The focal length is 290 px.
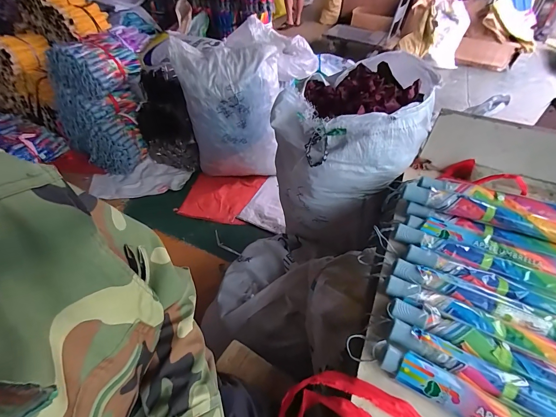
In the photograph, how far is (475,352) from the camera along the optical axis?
44.7 centimetres

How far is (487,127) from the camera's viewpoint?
0.69 m

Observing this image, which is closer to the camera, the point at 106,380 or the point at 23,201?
the point at 23,201

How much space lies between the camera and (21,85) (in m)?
2.00

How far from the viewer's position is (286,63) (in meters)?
1.71

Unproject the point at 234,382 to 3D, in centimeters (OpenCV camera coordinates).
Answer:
(-8.0, 32.0, 53.3)

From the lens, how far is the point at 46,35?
2.01m

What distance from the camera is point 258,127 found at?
1.63 m

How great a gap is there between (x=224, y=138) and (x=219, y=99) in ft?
0.70

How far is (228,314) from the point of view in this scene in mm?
889

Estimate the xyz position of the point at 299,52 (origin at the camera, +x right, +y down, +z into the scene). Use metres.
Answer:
(0.134, -0.970, 1.829)

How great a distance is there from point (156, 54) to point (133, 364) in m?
2.10

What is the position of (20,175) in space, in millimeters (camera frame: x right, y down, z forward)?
(-174, -22, 194)

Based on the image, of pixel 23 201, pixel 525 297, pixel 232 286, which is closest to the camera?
pixel 23 201

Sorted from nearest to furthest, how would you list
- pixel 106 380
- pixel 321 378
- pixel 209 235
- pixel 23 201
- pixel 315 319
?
pixel 23 201 → pixel 106 380 → pixel 321 378 → pixel 315 319 → pixel 209 235

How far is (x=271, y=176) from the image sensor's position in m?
1.87

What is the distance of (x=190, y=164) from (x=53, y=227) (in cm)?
172.7

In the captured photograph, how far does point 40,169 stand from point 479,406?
1.855 ft

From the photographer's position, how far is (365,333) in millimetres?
500

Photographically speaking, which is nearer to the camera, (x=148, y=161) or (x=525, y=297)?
(x=525, y=297)

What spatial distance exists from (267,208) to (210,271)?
19.54 inches

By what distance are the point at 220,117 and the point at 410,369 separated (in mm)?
1466

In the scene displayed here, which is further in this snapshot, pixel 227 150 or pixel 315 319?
pixel 227 150
